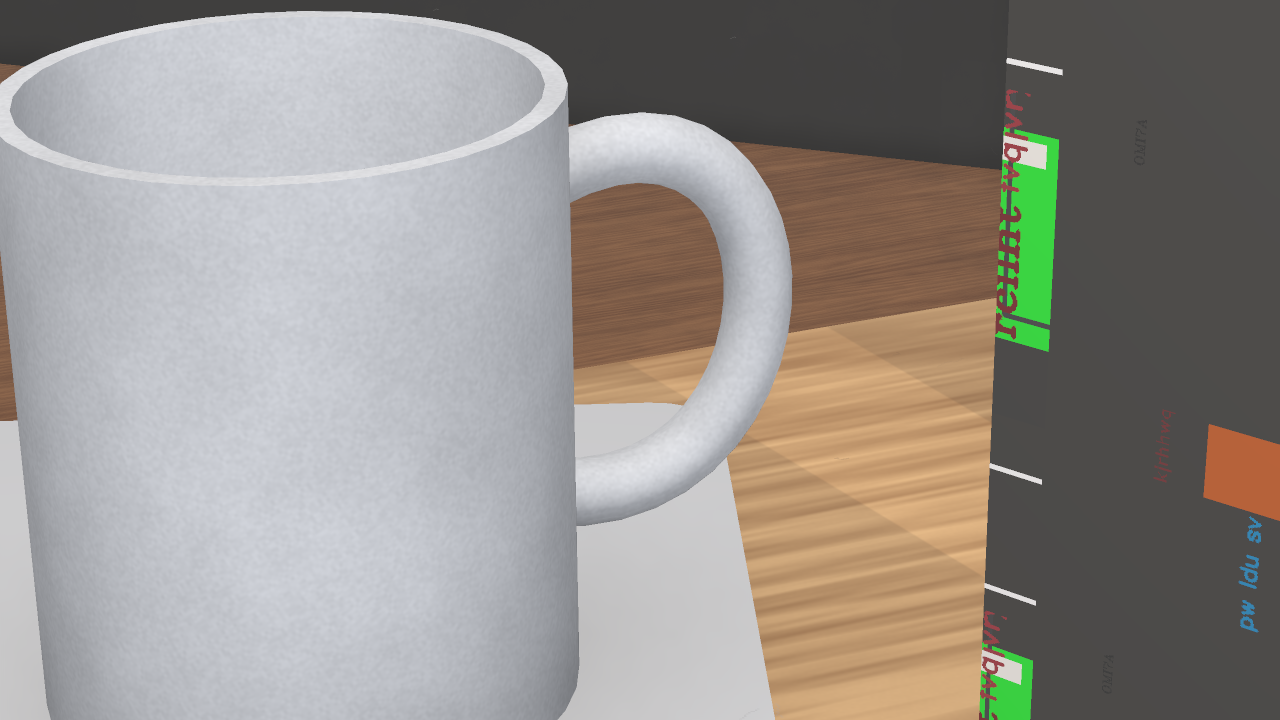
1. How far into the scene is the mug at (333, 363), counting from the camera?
About 13.8 in
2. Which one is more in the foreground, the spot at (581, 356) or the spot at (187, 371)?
The spot at (187, 371)
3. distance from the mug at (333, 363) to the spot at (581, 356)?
About 82.2 in
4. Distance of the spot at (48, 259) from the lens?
About 14.0 in
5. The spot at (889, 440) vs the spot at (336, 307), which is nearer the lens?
The spot at (336, 307)
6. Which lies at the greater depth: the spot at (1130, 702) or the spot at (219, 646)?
The spot at (219, 646)
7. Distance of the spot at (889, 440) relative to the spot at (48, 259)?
About 6.8 in
